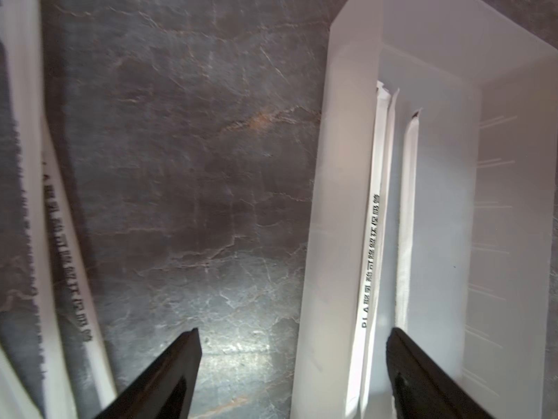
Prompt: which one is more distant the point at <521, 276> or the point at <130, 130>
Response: The point at <521, 276>

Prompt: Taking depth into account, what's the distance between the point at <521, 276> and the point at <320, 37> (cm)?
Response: Around 23.1 centimetres

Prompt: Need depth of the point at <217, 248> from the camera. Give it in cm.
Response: Around 14.7 centimetres

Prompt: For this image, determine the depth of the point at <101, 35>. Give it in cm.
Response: Around 13.0 centimetres

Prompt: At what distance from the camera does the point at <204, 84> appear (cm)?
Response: Around 14.5 centimetres

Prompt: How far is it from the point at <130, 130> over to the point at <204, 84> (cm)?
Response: Around 4.9 centimetres

